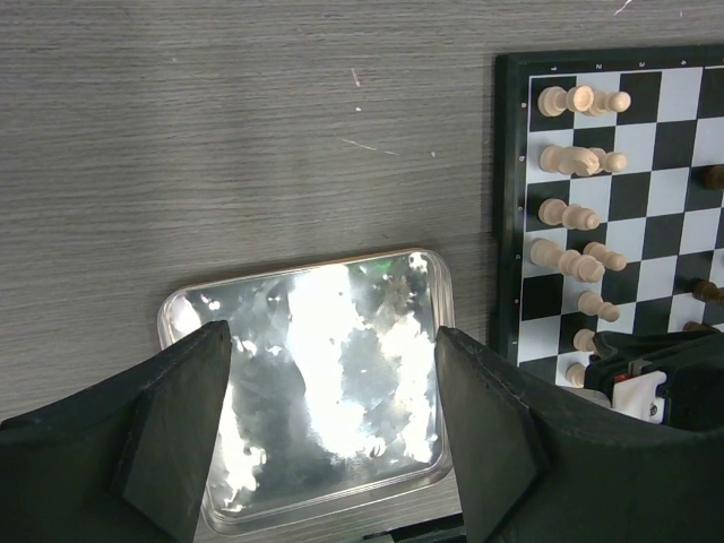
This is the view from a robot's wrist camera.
Prompt: depth from camera for point (619, 212)
Reply in plain English.
Response: Point (619, 212) sits about 34.0 cm away.

Prompt: How far does the camera sit from point (393, 132)? Reply in plain English.
Response: It's roughly 30.0 cm from the lens.

Prompt: Estimate how far from the lens point (395, 187) is. Reply in plain English.
Response: About 31.0 cm.

Prompt: Checking: how far is point (629, 103) from my camera right now? Reply in plain English.
Response: It's roughly 32.0 cm from the lens.

Prompt: What is the distance between the camera and point (111, 348)? Reply in plain English.
Response: Approximately 28.9 cm.

